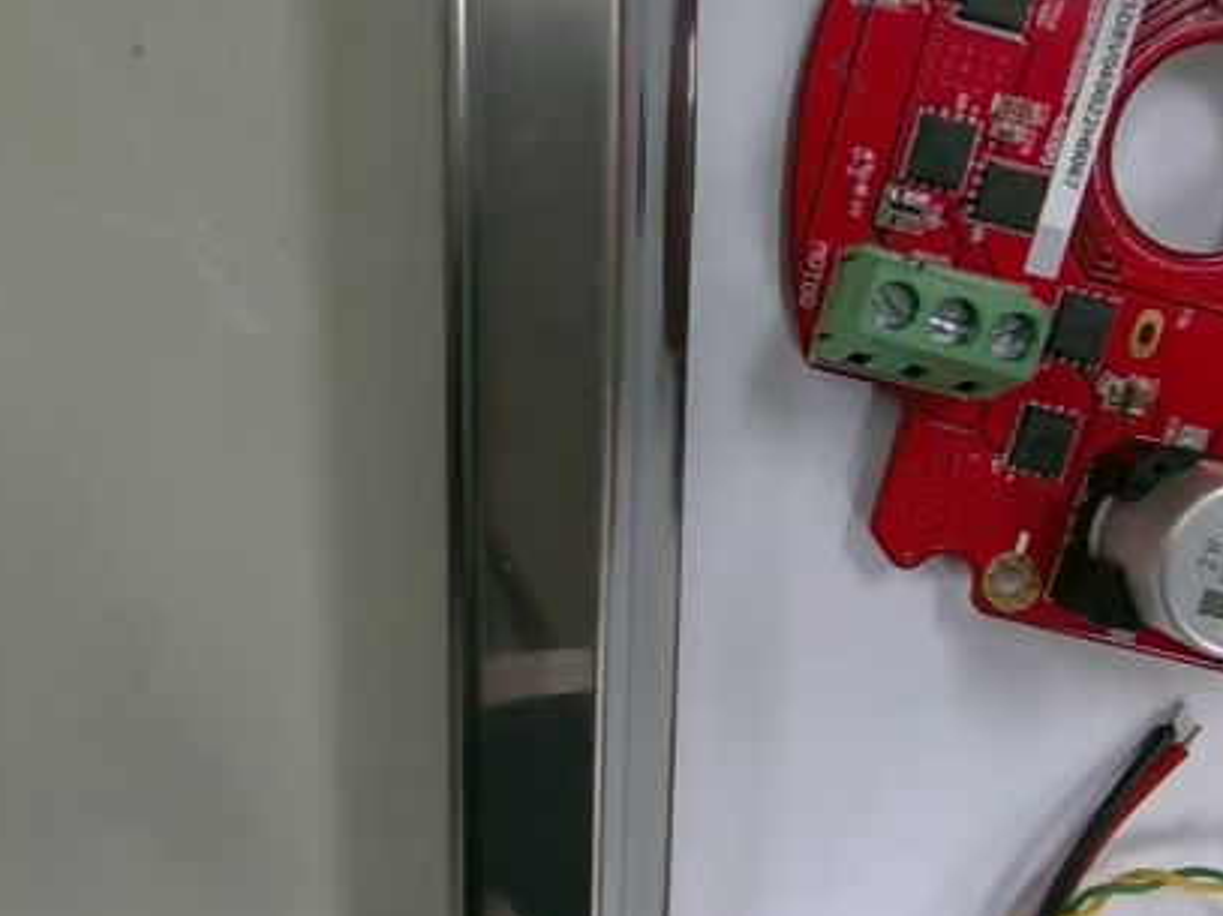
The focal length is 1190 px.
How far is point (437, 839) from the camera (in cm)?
11.8
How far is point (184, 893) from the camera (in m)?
0.12
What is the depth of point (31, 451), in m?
0.10
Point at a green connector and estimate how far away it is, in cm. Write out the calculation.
Location: (872, 313)
Endpoints: (828, 301), (1041, 354)
Size in pixels = sqrt((1041 - 828)^2 + (354 - 301)^2) = 219 px
Physical size ≈ 1.7 cm
Depth = focal length * physical size / size in pixels = 1190 * 1.7 / 219 = 9.2 cm
